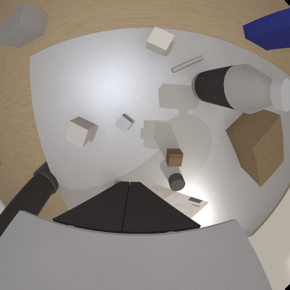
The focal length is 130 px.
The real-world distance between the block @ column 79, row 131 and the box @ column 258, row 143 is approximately 32cm.
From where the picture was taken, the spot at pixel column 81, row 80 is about 20cm away.
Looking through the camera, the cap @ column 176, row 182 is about 28cm away.
